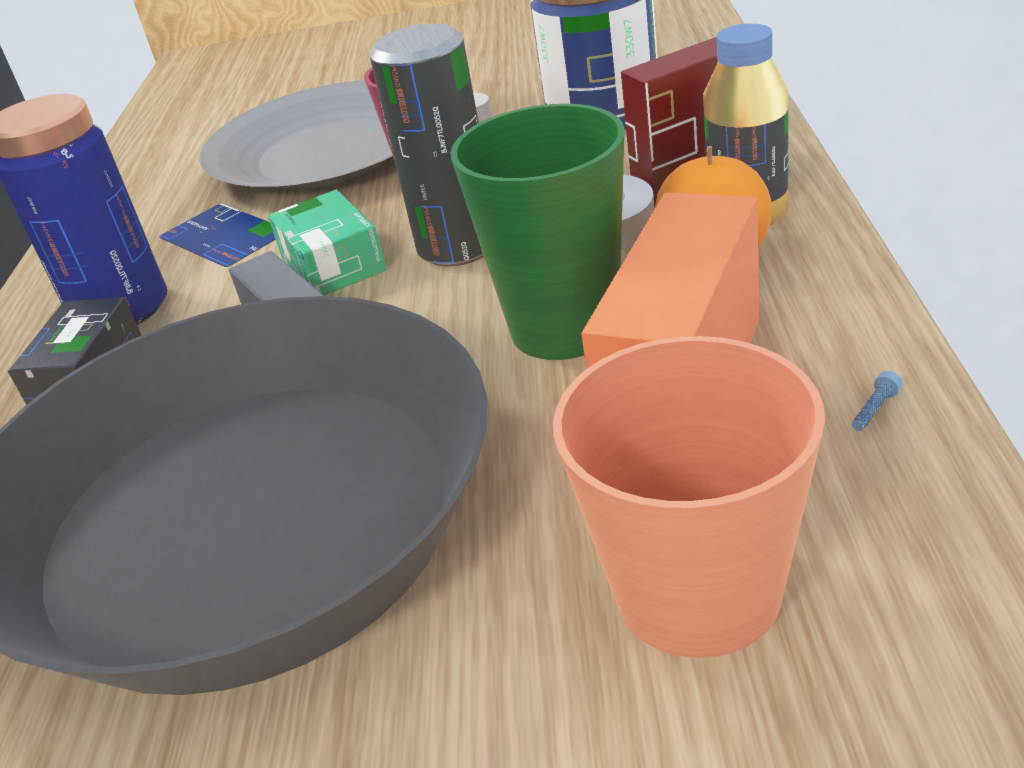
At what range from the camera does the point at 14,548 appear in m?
0.47

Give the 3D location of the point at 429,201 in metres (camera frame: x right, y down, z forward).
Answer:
(-0.048, -0.107, 0.613)

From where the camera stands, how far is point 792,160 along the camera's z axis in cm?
68.4

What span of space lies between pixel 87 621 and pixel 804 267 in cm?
40.4

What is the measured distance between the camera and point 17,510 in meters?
0.48

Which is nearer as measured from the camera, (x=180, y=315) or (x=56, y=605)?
(x=56, y=605)

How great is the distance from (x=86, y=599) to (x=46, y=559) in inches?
1.57

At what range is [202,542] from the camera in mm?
473

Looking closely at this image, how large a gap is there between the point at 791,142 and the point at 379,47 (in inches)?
11.47

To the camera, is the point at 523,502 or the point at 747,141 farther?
the point at 747,141

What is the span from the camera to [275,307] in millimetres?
552

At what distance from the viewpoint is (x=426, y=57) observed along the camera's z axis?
0.56 metres

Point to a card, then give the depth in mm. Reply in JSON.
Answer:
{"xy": [221, 235], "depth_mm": 724}

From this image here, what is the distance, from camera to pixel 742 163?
0.57 metres

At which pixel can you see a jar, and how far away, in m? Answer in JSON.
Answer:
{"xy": [76, 204], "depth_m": 0.588}

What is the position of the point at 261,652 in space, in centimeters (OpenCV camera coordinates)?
(-9.0, 9.6, 37.7)

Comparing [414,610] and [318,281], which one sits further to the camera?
[318,281]

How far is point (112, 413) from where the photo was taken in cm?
53.3

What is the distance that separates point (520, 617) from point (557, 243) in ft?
0.59
